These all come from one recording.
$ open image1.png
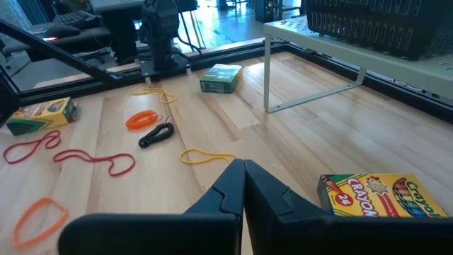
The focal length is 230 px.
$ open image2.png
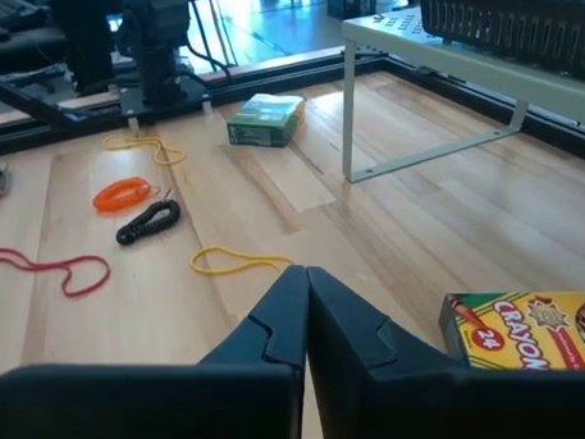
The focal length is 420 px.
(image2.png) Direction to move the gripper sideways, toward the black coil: left.
